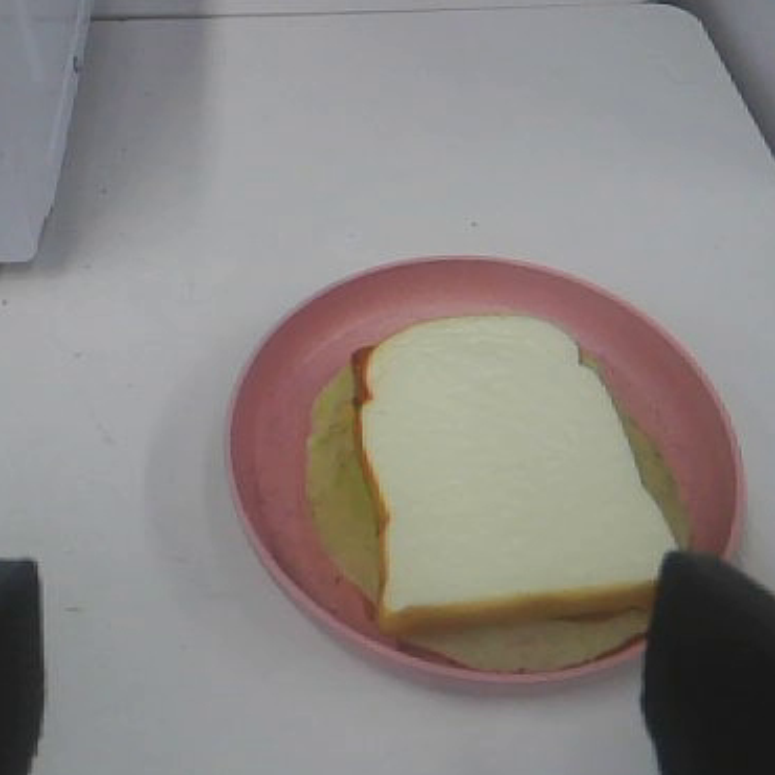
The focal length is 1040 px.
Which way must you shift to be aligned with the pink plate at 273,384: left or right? left
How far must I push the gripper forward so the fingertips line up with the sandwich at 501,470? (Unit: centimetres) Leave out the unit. 24.8
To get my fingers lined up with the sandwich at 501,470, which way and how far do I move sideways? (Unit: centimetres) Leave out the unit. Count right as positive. 6.4
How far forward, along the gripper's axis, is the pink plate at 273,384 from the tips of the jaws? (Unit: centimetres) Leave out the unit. 31.8
